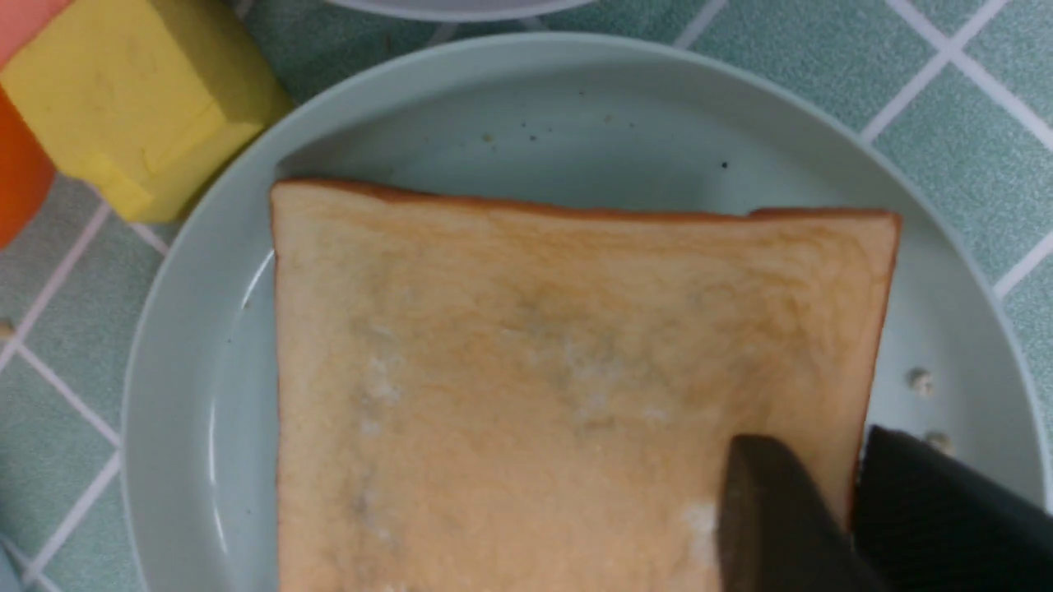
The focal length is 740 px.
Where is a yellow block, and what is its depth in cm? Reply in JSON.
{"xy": [141, 107], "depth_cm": 13.5}
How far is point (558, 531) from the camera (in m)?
0.125
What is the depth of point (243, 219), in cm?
15.6
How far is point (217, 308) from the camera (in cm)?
16.8
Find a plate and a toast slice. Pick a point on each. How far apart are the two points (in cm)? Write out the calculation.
Plate: pixel (182, 345), depth ≈ 16.9 cm
Toast slice: pixel (535, 370), depth ≈ 11.9 cm
Gap in the image plane ≈ 7.9 cm
Depth gap = 16.9 - 11.9 = 5.0 cm
Straight-line distance = sqrt(gap in the image plane^2 + depth gap^2) = sqrt(7.9^2 + 5.0^2) = 9.3 cm
